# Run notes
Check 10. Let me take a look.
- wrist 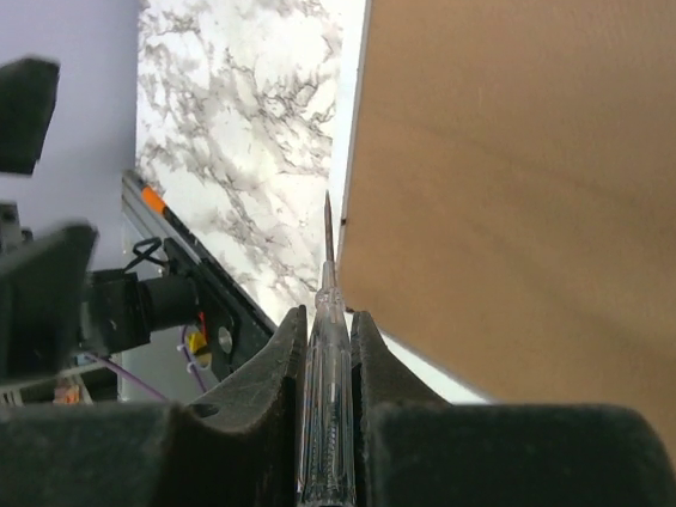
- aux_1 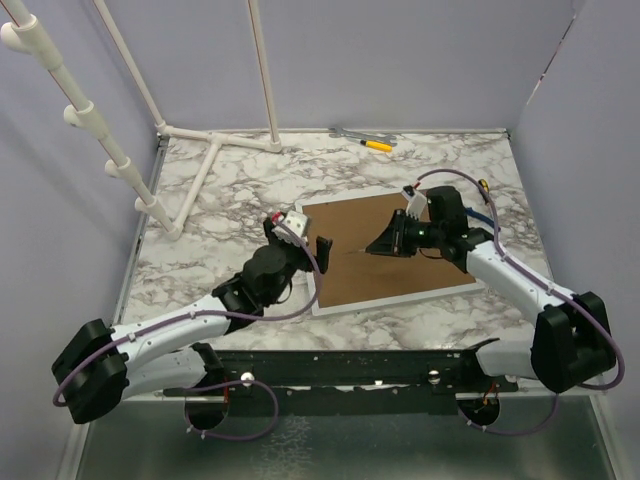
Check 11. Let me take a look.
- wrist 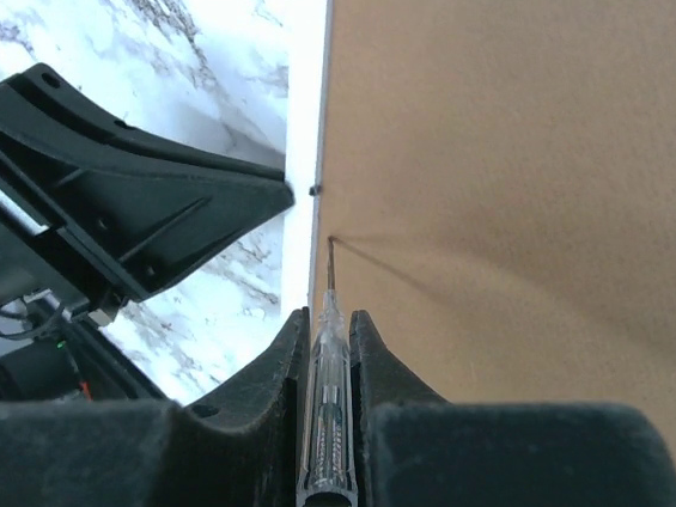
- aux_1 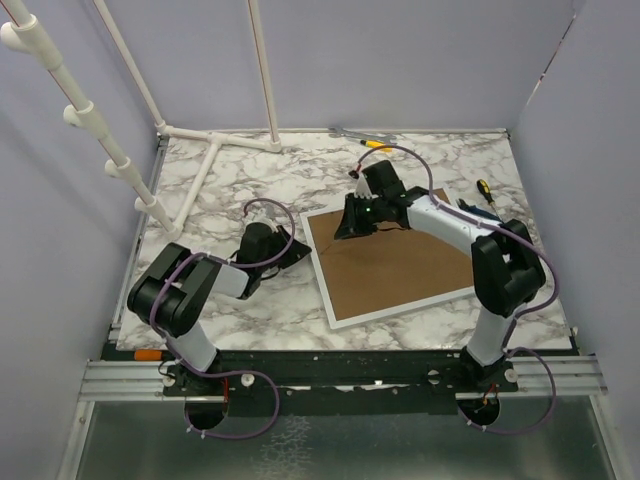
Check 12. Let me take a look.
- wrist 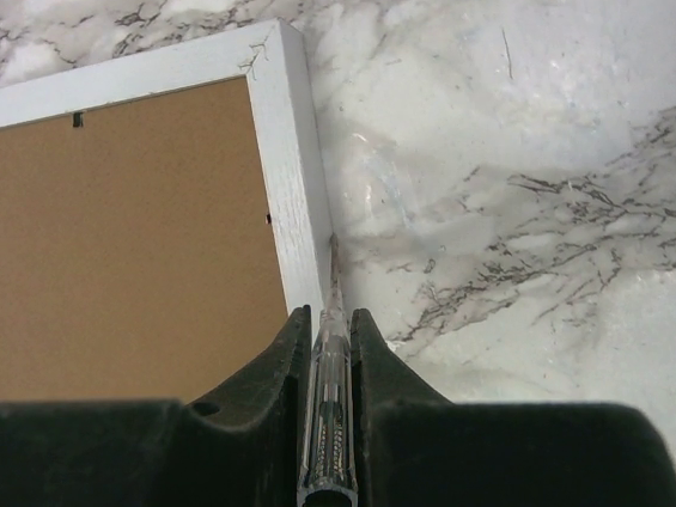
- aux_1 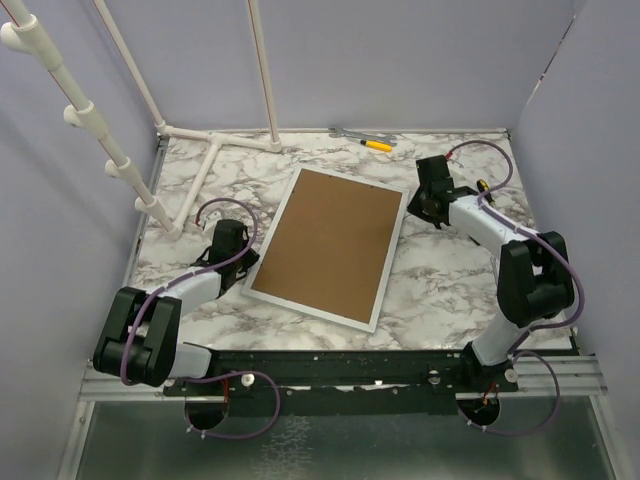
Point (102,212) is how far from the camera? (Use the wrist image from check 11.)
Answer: 20.2 cm
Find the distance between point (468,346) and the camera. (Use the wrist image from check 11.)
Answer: 19.6 cm
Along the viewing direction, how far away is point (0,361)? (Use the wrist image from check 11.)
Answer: 44.1 cm
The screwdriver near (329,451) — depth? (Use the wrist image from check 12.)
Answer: 9.1 cm
